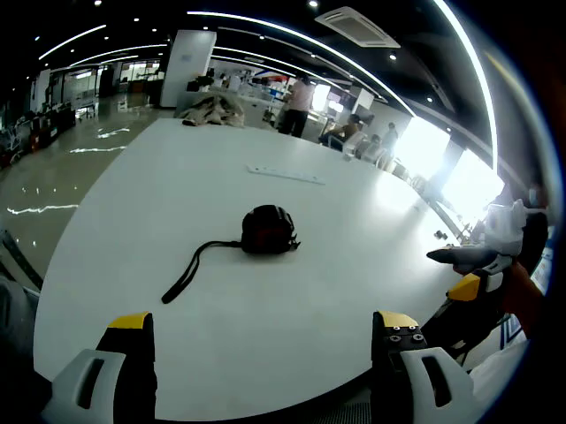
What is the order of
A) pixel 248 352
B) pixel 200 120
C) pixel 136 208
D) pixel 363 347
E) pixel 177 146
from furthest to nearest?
1. pixel 200 120
2. pixel 177 146
3. pixel 136 208
4. pixel 363 347
5. pixel 248 352

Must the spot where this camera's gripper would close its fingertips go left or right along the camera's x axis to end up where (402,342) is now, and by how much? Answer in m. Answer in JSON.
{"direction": "right", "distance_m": 0.055}

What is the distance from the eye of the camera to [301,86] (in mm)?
2453

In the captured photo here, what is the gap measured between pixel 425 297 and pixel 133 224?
755 mm

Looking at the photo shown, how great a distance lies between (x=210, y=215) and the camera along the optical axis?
1.222 feet

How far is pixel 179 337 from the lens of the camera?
0.19 meters

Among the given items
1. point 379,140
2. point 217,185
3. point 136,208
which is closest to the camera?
point 136,208

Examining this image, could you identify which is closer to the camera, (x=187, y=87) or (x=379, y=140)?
(x=379, y=140)

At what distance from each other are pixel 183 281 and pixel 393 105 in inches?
279.08

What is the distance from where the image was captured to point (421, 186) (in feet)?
11.95

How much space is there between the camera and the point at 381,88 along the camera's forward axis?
3.94 m

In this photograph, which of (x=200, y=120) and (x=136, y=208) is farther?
(x=200, y=120)

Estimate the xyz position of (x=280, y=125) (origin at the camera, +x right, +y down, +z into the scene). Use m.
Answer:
(0.155, -1.734, 3.004)

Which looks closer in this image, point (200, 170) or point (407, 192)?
point (200, 170)

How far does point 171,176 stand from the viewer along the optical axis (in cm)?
43.2

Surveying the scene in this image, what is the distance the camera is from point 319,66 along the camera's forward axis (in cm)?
473.1

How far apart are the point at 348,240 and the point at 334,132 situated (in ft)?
10.42

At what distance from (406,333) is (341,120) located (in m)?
4.31

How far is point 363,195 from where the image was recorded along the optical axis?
0.74m

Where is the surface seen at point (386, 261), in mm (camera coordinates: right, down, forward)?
(320, 103, 447)

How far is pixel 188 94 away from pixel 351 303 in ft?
4.44

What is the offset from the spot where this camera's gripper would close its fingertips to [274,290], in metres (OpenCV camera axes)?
(0.001, 0.049, 0.177)

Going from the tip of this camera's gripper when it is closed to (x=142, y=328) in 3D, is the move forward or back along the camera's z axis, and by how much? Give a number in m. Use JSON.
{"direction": "back", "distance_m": 0.046}

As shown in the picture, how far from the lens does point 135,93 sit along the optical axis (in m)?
3.39

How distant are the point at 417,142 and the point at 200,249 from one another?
234.35 inches

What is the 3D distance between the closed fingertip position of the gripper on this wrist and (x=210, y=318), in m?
0.16

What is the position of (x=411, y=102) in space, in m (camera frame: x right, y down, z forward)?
(4.110, -3.592, 3.467)
